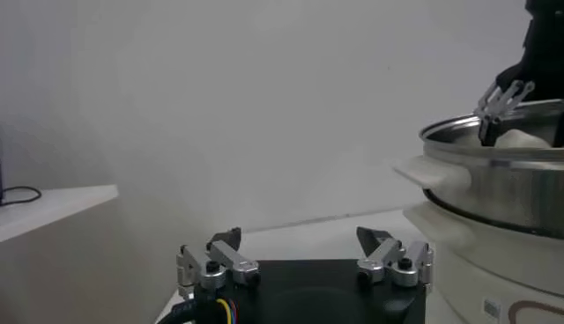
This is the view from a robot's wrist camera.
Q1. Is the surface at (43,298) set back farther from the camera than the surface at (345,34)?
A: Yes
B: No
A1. A

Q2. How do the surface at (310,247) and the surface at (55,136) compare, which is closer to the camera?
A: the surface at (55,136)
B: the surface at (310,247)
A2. B

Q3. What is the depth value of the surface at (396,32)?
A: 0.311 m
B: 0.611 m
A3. B

